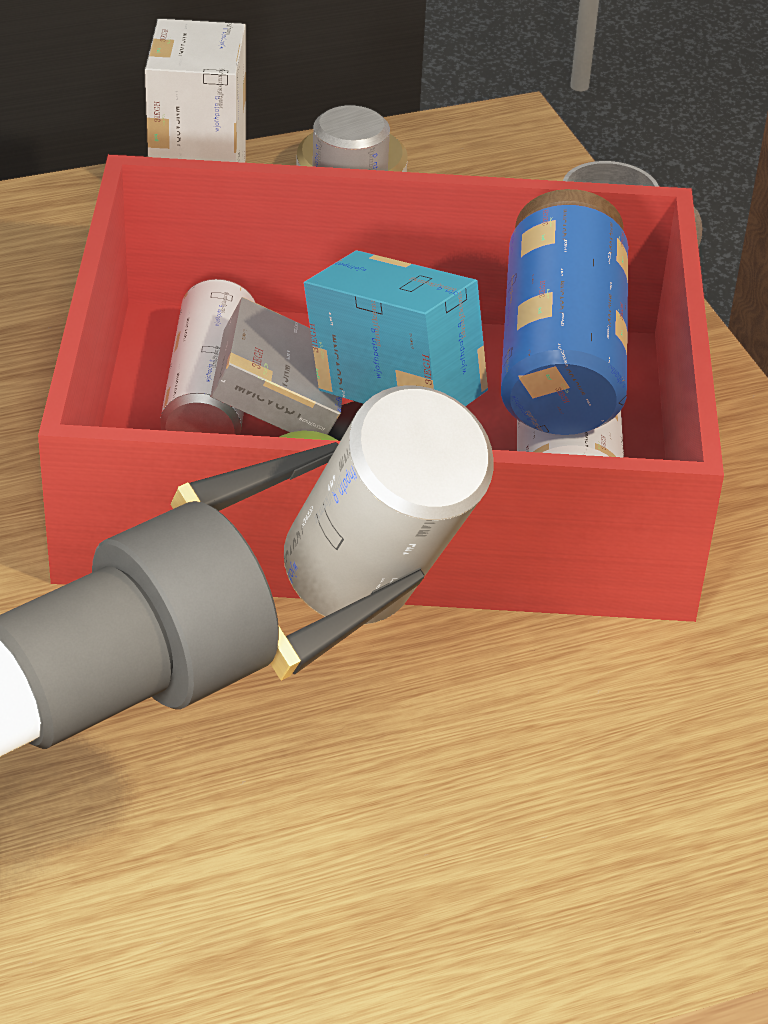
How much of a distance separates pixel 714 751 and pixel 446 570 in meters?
0.195

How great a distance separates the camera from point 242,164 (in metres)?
1.490

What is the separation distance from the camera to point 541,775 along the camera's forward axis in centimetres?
124.9

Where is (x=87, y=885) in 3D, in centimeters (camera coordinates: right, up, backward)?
(-16.0, -20.2, -117.7)

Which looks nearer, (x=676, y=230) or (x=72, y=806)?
(x=72, y=806)

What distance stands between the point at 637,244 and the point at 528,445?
21.0cm

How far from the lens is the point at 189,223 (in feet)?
4.966

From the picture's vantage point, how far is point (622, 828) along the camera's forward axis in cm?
122.2

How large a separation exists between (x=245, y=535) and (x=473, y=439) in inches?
15.06

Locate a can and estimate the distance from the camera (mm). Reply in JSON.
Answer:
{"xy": [388, 498], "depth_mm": 932}

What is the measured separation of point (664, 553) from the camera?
1.310 metres

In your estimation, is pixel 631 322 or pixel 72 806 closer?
pixel 72 806

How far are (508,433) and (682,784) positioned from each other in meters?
0.318

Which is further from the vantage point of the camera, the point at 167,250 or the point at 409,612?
the point at 167,250

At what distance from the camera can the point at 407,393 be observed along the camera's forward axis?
95.6cm

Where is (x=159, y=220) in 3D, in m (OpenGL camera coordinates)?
(-0.156, 0.202, -1.513)

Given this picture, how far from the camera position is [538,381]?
4.338 ft

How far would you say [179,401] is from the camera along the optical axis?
1.407m
